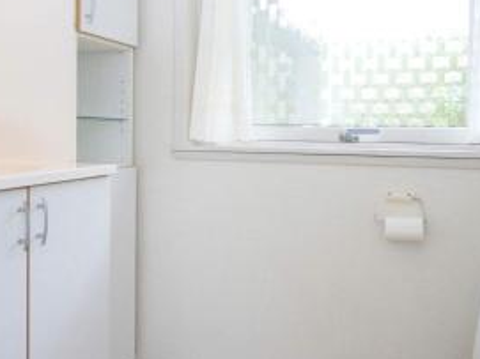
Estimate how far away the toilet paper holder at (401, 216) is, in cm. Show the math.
Edge pixels: (401, 192), (401, 241)
Actual size ≈ 15.3 cm
Size in pixels = 241 − 192 = 49 px
Focal length ≈ 550 px
Distance from the camera = focal length × actual size ÷ size in pixels = 550 × 15.3 ÷ 49 = 171.7 cm
